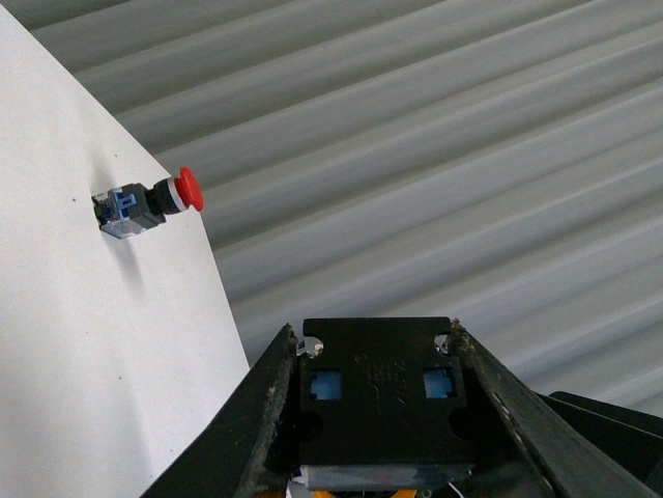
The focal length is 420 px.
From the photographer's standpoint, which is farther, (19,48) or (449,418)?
(19,48)

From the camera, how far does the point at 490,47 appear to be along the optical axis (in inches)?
39.96

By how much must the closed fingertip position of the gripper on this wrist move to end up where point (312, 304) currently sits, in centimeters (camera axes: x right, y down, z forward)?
(-5.1, 8.6, 80.3)

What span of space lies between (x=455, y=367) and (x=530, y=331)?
38.36 inches

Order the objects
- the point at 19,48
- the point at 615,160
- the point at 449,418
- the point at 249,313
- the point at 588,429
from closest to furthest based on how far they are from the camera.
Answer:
the point at 449,418 → the point at 588,429 → the point at 19,48 → the point at 249,313 → the point at 615,160

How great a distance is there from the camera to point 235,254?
0.905 meters

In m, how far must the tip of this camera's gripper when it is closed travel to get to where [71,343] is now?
0.215

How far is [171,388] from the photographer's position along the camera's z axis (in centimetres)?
35.0

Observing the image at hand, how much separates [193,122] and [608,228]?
40.06 inches

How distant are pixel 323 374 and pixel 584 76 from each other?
123.8 cm

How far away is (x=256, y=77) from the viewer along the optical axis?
0.967 m

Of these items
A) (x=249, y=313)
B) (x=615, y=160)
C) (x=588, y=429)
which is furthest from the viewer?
(x=615, y=160)

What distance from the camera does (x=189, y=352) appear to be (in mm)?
425

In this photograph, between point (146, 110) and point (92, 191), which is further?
point (146, 110)

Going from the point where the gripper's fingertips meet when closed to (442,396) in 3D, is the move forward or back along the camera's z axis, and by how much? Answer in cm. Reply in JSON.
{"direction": "back", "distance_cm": 2.3}

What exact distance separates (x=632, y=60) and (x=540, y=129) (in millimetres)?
327

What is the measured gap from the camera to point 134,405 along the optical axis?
0.922 ft

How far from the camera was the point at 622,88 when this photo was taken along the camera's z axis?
104.9cm

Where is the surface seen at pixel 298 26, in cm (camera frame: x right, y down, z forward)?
(-8.0, -55.9, 100.5)

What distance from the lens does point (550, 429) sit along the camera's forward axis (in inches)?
2.56

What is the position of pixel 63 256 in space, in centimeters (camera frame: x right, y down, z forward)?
(-17.3, 0.1, 26.4)

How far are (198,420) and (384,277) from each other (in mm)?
606

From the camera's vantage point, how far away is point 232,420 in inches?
2.61

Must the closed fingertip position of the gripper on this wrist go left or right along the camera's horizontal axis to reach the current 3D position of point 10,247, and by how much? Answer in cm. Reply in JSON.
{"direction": "left", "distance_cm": 18.1}

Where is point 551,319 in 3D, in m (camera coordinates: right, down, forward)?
(0.508, 0.147, 0.949)

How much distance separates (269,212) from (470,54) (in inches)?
24.71

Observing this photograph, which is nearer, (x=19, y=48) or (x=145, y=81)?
(x=19, y=48)
